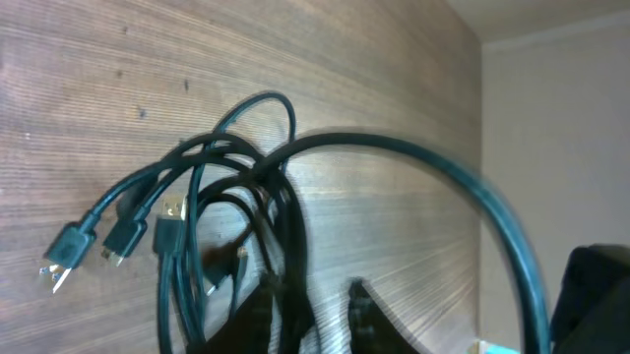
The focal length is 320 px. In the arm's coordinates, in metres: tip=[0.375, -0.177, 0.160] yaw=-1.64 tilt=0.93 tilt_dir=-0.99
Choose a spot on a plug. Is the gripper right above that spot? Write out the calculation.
Plug: at (53, 271)
Spot straight below the gripper: (139, 238)
Error right in the image ≈ -0.038 m
Error up in the image ≈ -0.020 m
Image right, in the arm's axes = (cos(yaw), sin(yaw)) = (cos(-1.64), sin(-1.64)) = (-0.069, -0.998)
Image up, in the arm's axes = (-sin(yaw), cos(yaw)) = (0.998, -0.069)
Move = error right × image right + error up × image up = -0.038 × (-0.069, -0.998) + (-0.020) × (0.998, -0.069) = (-0.017, 0.039) m
Goal = tip + move = (0.375, -0.177) + (-0.017, 0.039) = (0.358, -0.138) m
Distance to move = √((-0.017)² + 0.039²) = 0.043 m
Lined up (within 0.02 m)? 0.043 ≥ 0.02, so no
